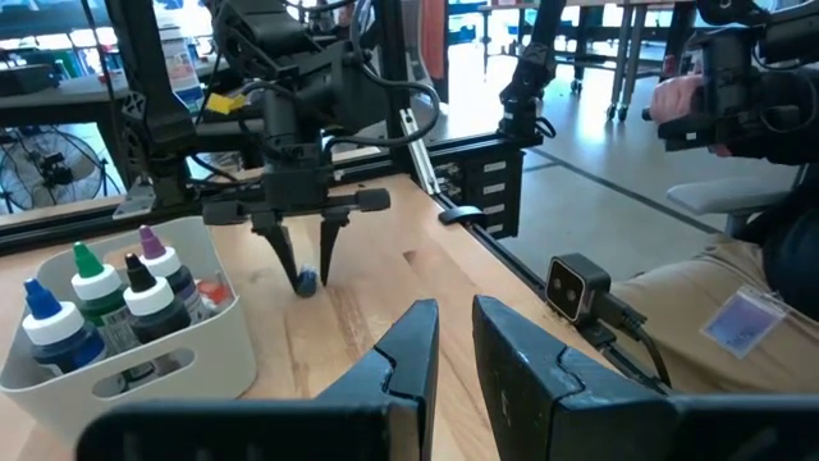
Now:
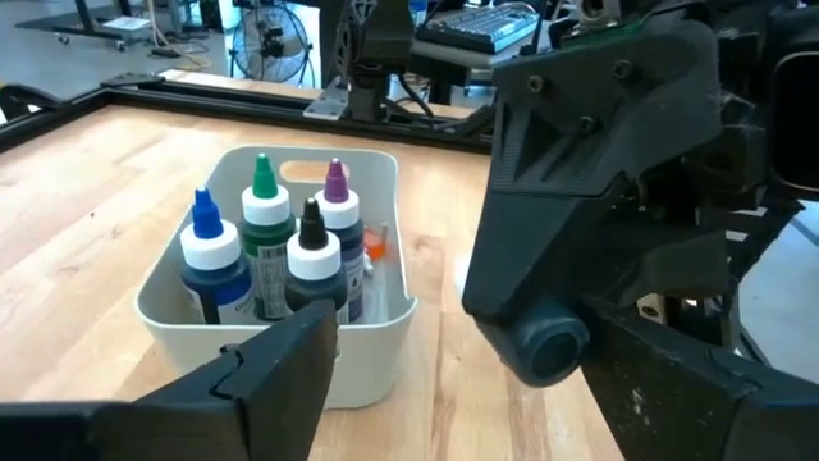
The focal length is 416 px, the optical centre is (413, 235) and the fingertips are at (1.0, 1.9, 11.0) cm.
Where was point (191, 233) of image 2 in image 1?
[31, 319]
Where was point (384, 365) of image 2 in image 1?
[242, 359]
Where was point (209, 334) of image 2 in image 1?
[77, 379]
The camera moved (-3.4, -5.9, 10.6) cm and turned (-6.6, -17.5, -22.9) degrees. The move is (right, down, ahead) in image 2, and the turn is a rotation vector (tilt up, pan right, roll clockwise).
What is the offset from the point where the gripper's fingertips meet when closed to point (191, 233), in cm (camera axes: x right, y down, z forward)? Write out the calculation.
Match in image 1: (31, 319)
Lens distortion: small
Without the rotation = (31, 319) rotated by (6.6, 17.5, 22.9) degrees = (222, 156)
Parallax in y = 156 - 233 = -77 px
Pixels from centre = 156 - 235 = -79 px
Depth = (focal length · move down - pixels from centre · move ahead) / parallax = (416 · (-5.9) - (-79) · 10.6) / (-77) = (-2454.4 - (-837.4)) / (-77) = -1617 / (-77) = 21.0 cm
Right of the camera = (x - centre x) · depth / focal length = (191 - 413) · 21.0 / 416 = -11.2 cm
Down from the camera = (y - centre y) · depth / focal length = (233 - 235) · 21.0 / 416 = -0.1 cm
From the fingertips = (right, down, depth) - fingertips = (-11.2, -0.1, 21.0) - (1.0, 1.9, 11.0) = (-12.2, -2.0, 10.0) cm
Between the fingers? no
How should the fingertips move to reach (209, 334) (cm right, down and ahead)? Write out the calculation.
Match in image 1: (77, 379)
Lens distortion: small
Without the rotation = (77, 379) rotated by (6.6, 17.5, 22.9) degrees = (236, 216)
Parallax in y = 216 - 334 = -118 px
Pixels from centre = 216 - 235 = -19 px
Depth = (focal length · move down - pixels from centre · move ahead) / parallax = (416 · (-5.9) - (-19) · 10.6) / (-118) = (-2454.4 - (-201.4)) / (-118) = -2253 / (-118) = 19.1 cm
Right of the camera = (x - centre x) · depth / focal length = (209 - 413) · 19.1 / 416 = -9.4 cm
Down from the camera = (y - centre y) · depth / focal length = (334 - 235) · 19.1 / 416 = 4.5 cm
From the fingertips = (right, down, depth) - fingertips = (-9.4, 4.5, 19.1) - (1.0, 1.9, 11.0) = (-10.4, 2.6, 8.1) cm
Between the fingers? no
